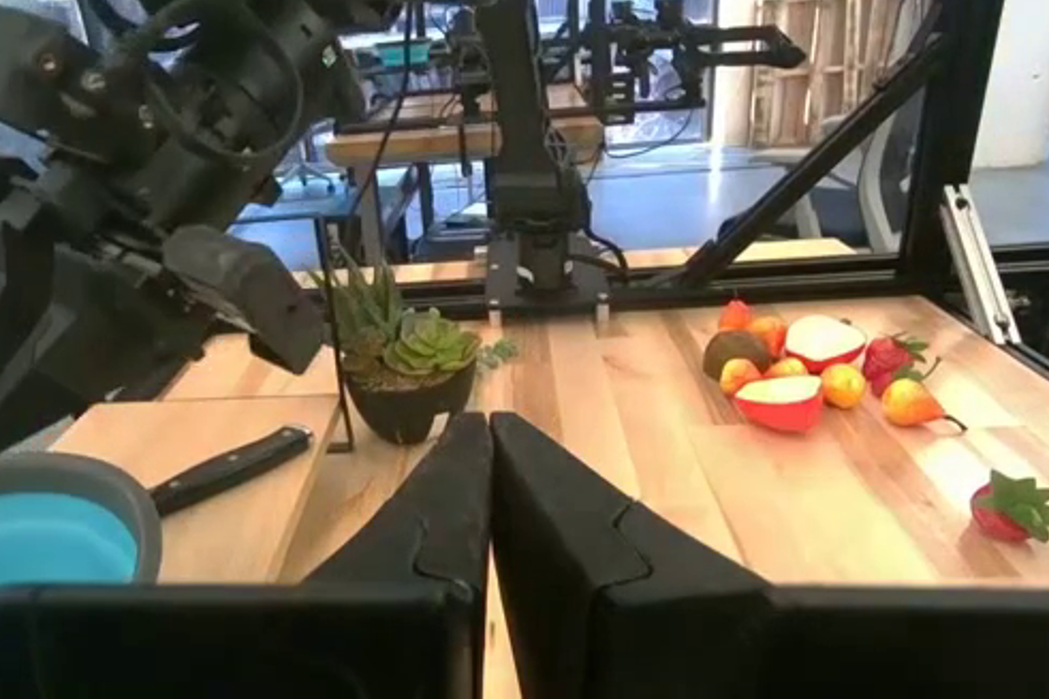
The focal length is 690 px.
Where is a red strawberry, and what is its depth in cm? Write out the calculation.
Position in the image: (1015, 516)
Endpoints: (1013, 541), (1026, 480)
Size in the image = sqrt((1026 - 1013)^2 + (541 - 480)^2) = 62 px
True size: about 3.4 cm
Distance from the camera = focal length * true size / size in the image = 690 * 3.4 / 62 = 37.8 cm
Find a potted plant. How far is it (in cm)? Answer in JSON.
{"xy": [413, 355], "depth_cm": 50.5}
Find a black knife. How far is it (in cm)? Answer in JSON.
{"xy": [227, 471], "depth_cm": 41.3}
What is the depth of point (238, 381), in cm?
64.0
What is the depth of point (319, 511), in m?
0.459
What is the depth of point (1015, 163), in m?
3.519
